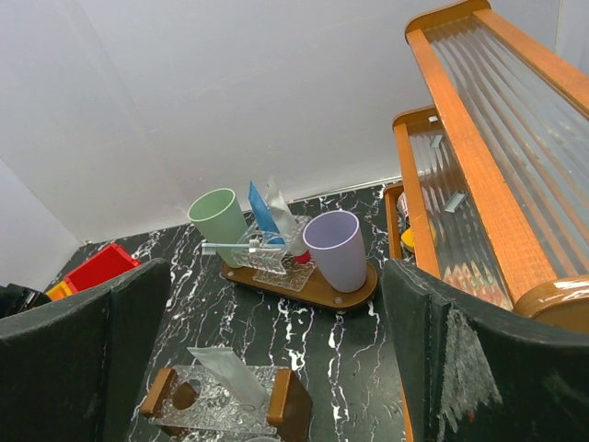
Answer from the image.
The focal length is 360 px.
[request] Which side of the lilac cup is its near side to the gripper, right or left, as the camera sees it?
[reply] left
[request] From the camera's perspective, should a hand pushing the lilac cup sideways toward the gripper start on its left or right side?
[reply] right
